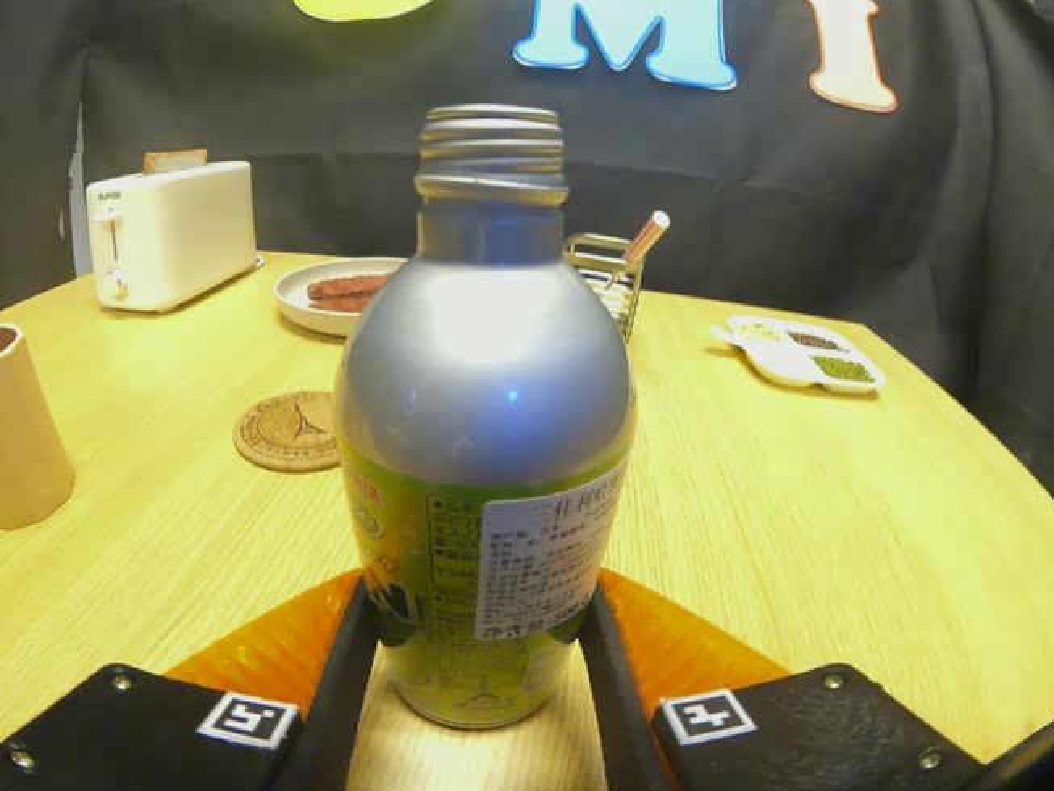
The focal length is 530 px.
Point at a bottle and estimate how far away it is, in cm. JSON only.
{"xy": [483, 376], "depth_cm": 8.2}
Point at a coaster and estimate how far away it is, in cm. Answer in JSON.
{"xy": [289, 425], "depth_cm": 31.5}
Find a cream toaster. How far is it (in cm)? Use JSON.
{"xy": [167, 220], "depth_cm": 47.5}
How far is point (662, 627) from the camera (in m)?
0.105
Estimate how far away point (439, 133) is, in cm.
8.3
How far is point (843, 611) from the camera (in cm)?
18.1
